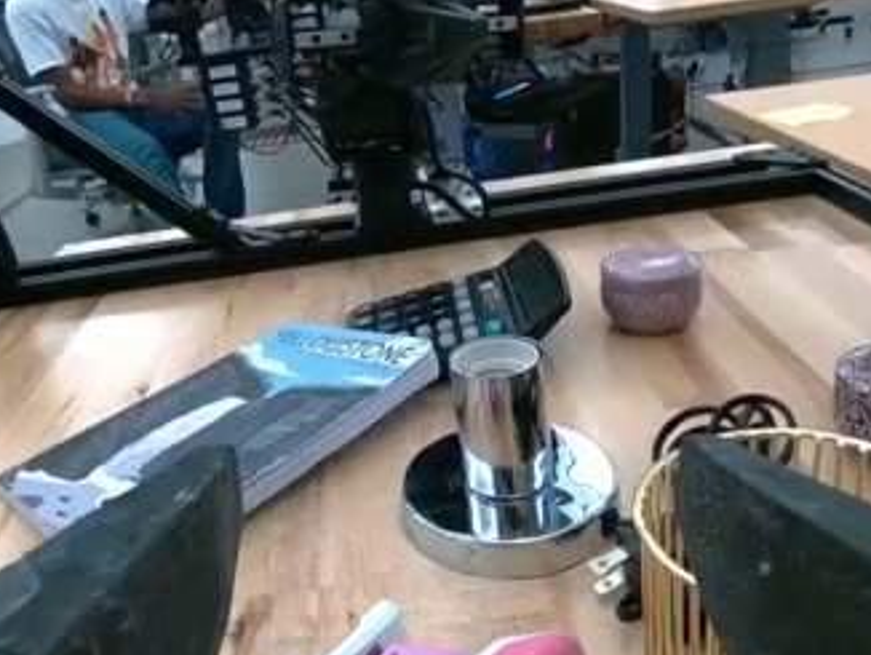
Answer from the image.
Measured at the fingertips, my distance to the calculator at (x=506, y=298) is 0.445 metres.
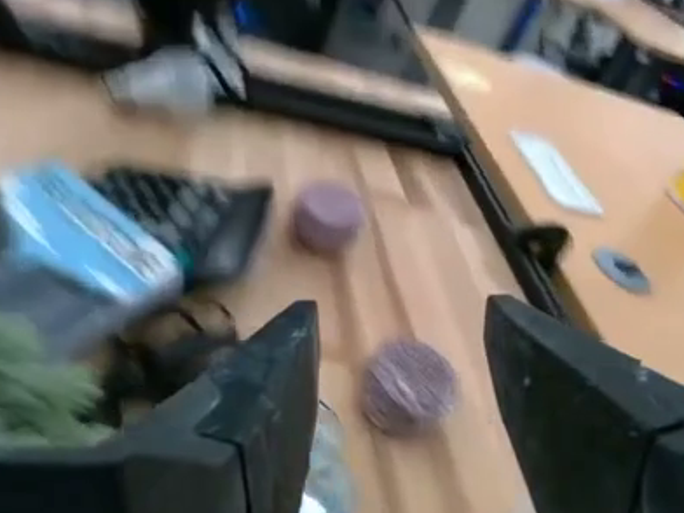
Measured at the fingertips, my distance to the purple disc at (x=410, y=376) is 0.270 metres.
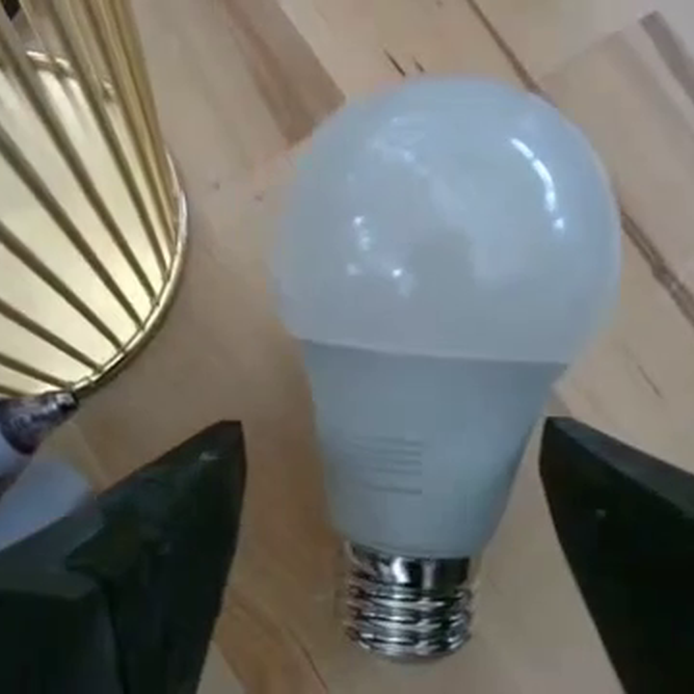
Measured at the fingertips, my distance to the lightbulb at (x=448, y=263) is 0.037 metres.
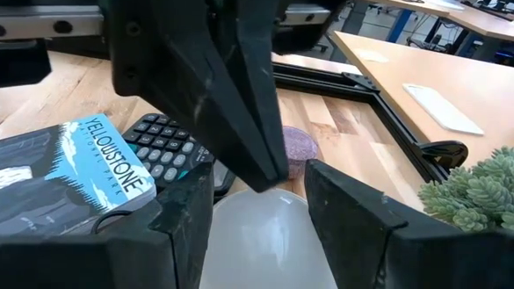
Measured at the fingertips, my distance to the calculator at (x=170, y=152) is 0.156 metres.
